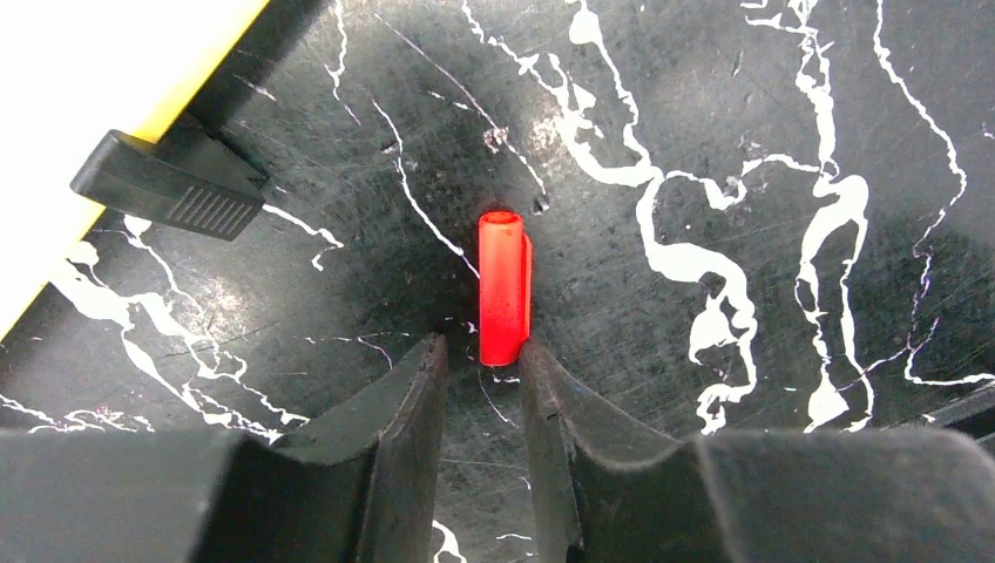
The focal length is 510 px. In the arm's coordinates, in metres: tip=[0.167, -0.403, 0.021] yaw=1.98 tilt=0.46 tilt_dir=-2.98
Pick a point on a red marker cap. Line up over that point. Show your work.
Red marker cap: pixel (506, 245)
Spot straight below the gripper: (480, 346)
Gap right in the image ≈ 0.006 m
Gap up in the image ≈ 0.033 m
Image right, in the arm's axes = (cos(yaw), sin(yaw)) = (cos(1.98), sin(1.98)) = (-0.398, 0.917)
Image up, in the arm's axes = (-sin(yaw), cos(yaw)) = (-0.917, -0.398)
Move = gap right * image right + gap up * image up = 0.006 * (-0.398, 0.917) + 0.033 * (-0.917, -0.398) = (-0.033, -0.008) m
New position = tip + move = (0.167, -0.403) + (-0.033, -0.008) = (0.134, -0.411) m
Distance to move = sqrt((-0.033)^2 + (-0.008)^2) = 0.034 m
Lined up already (within 0.02 m)? 0.034 >= 0.02, so no
